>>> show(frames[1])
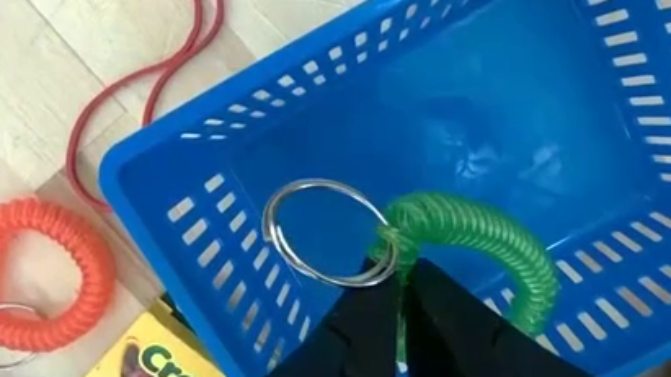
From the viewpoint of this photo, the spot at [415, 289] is 88 millimeters away.
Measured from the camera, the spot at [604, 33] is 165 millimeters away.
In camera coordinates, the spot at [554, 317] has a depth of 165 millimeters.
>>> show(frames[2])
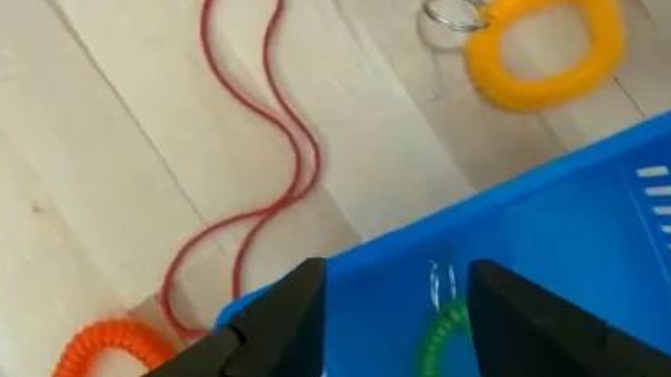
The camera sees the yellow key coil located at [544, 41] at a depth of 189 millimeters.
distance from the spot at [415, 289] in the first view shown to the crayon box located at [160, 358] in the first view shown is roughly 126 millimeters
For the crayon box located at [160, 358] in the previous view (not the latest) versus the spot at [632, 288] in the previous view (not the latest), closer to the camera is the spot at [632, 288] in the previous view (not the latest).
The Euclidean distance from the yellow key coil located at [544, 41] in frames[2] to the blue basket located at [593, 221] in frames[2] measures 67 millimeters.
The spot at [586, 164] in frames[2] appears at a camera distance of 132 millimeters.
